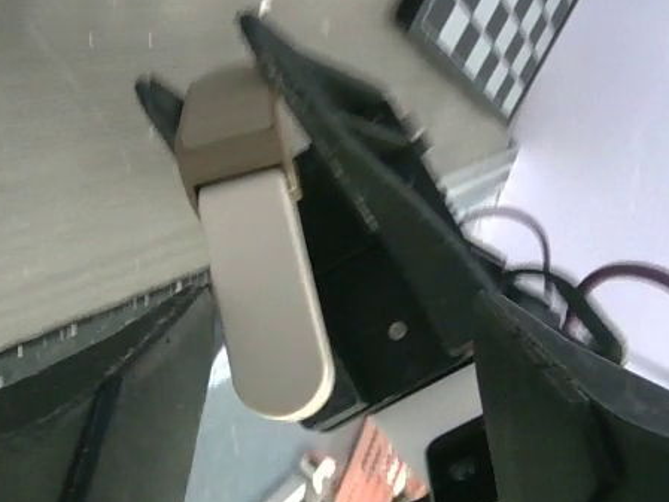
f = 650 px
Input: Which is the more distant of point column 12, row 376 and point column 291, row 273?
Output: point column 12, row 376
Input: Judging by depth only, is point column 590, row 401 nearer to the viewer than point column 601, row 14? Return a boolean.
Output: True
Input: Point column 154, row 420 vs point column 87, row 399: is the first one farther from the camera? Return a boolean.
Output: True
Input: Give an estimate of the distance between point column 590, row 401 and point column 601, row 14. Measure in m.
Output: 0.804
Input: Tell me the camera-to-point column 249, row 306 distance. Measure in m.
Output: 0.153
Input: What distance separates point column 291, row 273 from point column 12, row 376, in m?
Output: 0.298
